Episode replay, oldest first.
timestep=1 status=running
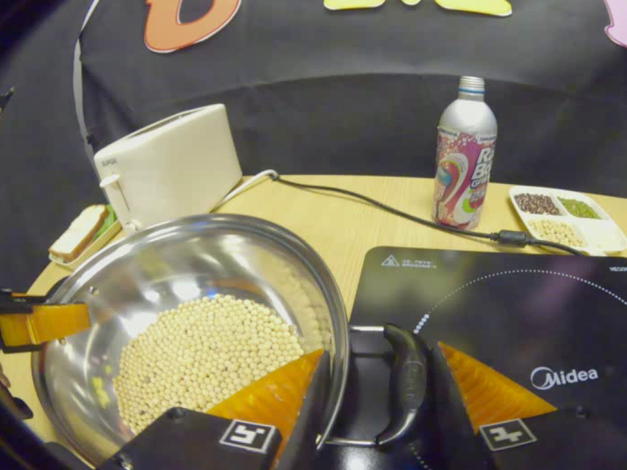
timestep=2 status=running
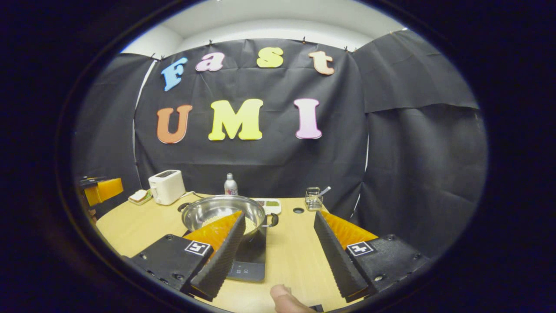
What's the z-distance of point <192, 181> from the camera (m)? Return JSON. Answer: {"estimate_m": 0.837}
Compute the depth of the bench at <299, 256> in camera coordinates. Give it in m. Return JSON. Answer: {"estimate_m": 0.313}
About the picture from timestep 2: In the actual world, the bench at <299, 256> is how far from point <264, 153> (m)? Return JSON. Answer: {"estimate_m": 0.687}
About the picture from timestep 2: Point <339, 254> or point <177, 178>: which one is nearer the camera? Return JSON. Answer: {"estimate": "point <339, 254>"}
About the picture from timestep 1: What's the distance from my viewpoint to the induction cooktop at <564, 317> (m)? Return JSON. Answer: {"estimate_m": 0.134}
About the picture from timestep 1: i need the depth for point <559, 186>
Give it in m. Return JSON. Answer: {"estimate_m": 0.450}
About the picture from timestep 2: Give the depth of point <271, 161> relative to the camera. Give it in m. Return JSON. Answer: {"estimate_m": 0.874}
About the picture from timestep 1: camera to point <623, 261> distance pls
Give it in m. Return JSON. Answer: {"estimate_m": 0.152}
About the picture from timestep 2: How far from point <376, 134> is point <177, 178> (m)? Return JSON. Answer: {"estimate_m": 1.294}
